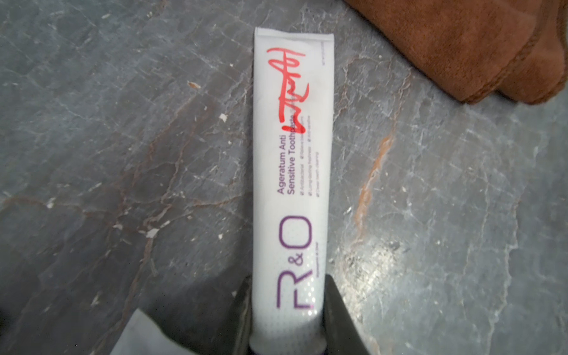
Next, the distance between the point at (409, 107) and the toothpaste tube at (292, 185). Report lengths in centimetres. Roughly 9.2 centimetres.
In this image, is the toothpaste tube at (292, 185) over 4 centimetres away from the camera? Yes.
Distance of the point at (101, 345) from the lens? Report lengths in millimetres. Roughly 88 millimetres.
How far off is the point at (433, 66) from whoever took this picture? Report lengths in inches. Roughly 5.0 inches.
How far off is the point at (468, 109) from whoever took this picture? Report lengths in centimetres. Roughly 13.2 centimetres.
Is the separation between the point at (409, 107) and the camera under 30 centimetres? Yes.
